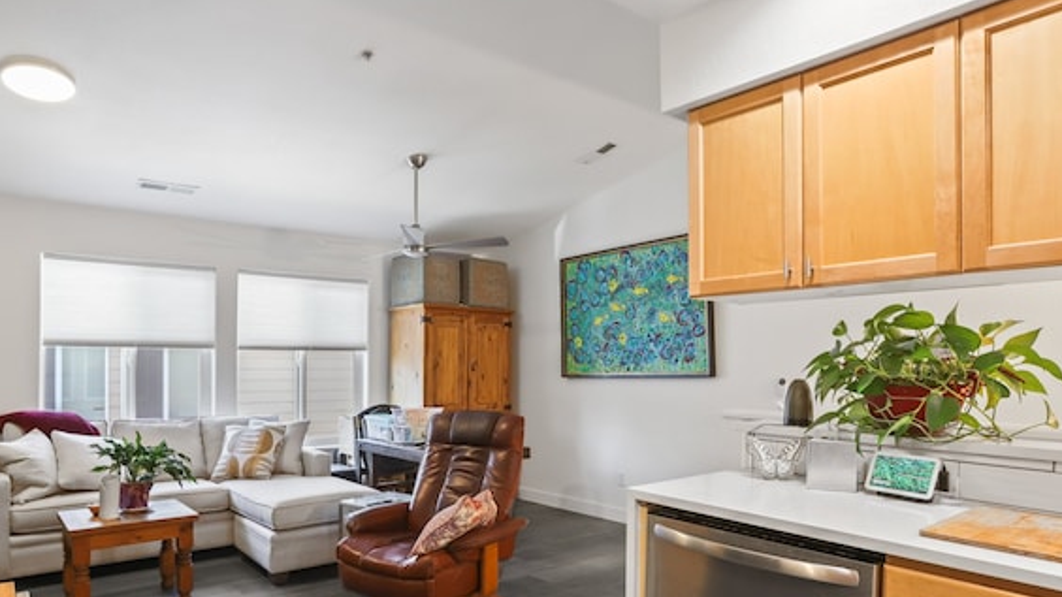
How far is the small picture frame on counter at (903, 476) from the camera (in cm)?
184.2
